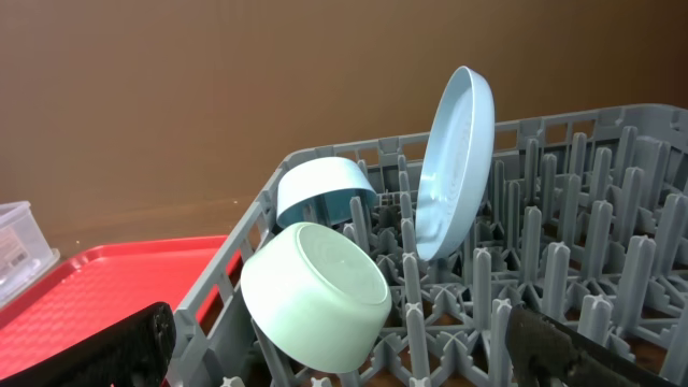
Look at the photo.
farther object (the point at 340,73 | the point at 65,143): the point at 65,143
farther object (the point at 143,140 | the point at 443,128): the point at 143,140
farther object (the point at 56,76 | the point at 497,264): the point at 56,76
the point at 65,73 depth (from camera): 0.586 metres
